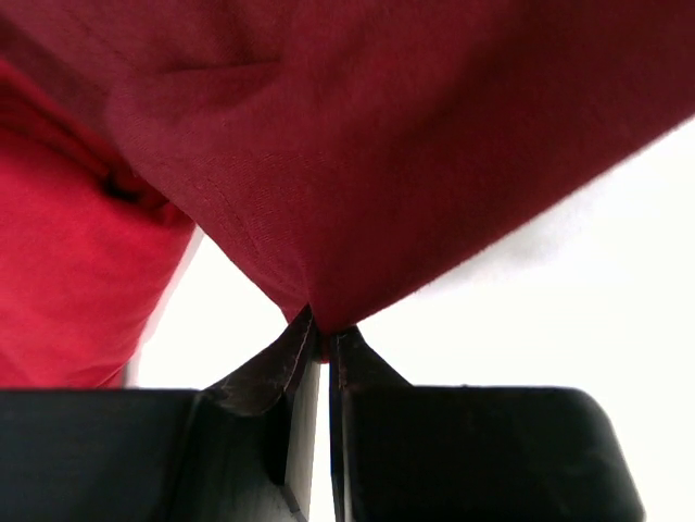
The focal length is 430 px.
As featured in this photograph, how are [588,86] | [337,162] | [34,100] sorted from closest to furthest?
[588,86] → [337,162] → [34,100]

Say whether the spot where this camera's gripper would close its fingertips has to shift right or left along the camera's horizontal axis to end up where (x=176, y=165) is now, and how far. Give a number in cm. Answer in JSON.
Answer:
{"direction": "left", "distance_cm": 4.6}

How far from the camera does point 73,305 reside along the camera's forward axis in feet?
0.545

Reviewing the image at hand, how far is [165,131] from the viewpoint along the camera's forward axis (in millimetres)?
125

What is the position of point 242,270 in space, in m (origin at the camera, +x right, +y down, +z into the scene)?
(-0.035, 0.001, 0.149)

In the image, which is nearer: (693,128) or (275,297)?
(693,128)

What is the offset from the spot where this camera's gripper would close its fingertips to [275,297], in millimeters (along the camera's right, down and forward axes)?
(-19, -6, 3)

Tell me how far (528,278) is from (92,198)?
0.143m

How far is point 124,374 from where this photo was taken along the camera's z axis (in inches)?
10.90

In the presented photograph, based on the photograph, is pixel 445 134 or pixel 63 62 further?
pixel 63 62

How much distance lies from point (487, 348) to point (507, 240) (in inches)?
1.92

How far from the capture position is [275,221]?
5.24 inches

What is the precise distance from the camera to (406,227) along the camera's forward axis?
0.400 feet

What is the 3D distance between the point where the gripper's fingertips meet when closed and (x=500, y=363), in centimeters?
7.0

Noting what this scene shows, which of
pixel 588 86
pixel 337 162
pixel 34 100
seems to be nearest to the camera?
pixel 588 86

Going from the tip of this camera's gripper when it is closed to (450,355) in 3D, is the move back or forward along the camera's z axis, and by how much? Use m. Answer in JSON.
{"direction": "forward", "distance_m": 0.020}

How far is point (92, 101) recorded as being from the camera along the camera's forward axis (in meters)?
0.138

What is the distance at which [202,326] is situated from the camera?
21.7cm

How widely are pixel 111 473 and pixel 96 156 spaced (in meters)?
0.144

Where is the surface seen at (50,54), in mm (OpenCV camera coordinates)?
(-93, -68, 134)

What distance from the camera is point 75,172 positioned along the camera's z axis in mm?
136

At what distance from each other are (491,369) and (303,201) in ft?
0.326

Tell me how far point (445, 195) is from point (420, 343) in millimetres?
75

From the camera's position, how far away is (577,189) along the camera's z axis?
11.2cm

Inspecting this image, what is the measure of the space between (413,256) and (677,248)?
72 millimetres

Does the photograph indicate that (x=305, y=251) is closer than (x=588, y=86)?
No

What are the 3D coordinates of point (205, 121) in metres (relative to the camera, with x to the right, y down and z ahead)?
(-0.039, -0.042, 0.121)
